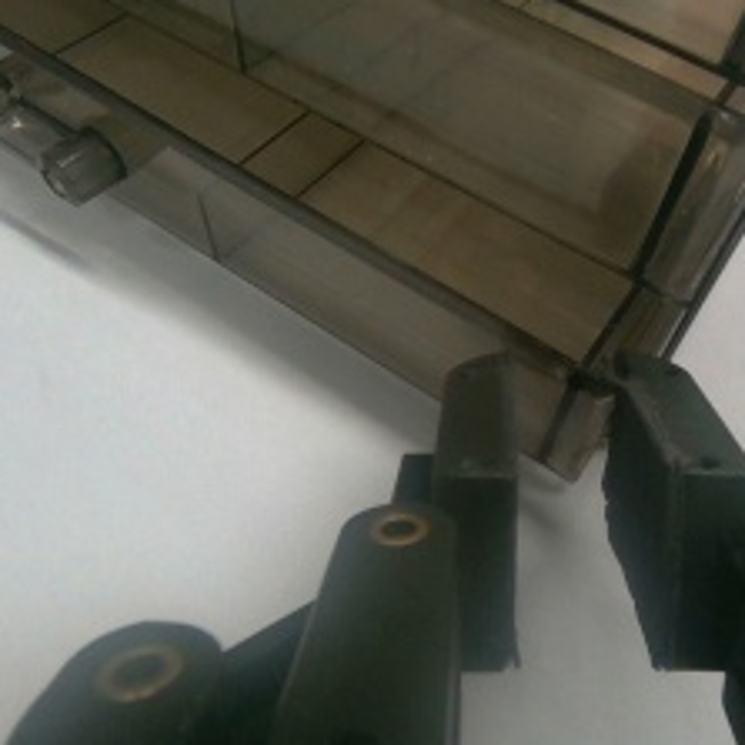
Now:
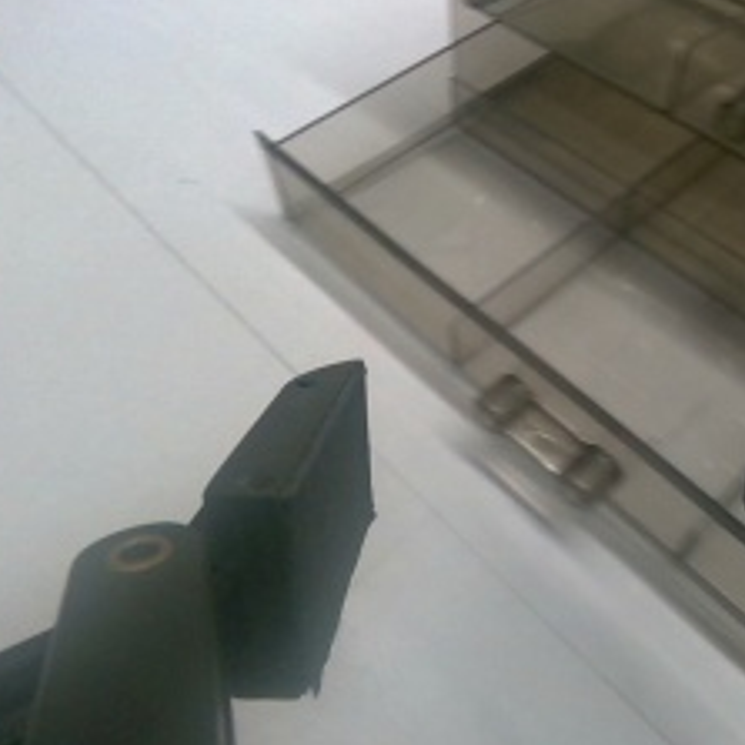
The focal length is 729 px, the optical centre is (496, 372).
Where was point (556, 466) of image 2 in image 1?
moved
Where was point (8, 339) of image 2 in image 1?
out of view
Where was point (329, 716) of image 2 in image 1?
out of view
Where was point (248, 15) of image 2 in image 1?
out of view
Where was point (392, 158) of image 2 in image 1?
out of view
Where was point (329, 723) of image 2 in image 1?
out of view
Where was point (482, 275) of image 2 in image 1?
out of view
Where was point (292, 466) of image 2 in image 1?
on the gripper
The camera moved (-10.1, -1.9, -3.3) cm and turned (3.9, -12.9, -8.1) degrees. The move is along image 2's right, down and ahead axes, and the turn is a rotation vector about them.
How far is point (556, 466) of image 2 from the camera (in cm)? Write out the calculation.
Match in image 1: it moved, so can't triangulate
Depth by eye ≈ 15.3 cm
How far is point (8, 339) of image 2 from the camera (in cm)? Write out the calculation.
Match in image 1: out of view, so can't triangulate
Depth by eye ≈ 19.3 cm
